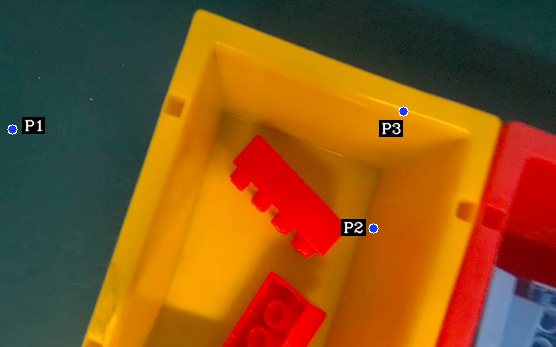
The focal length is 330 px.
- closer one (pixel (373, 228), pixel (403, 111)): pixel (403, 111)
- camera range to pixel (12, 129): 18.6 centimeters
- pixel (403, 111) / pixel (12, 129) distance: 21.7 centimeters
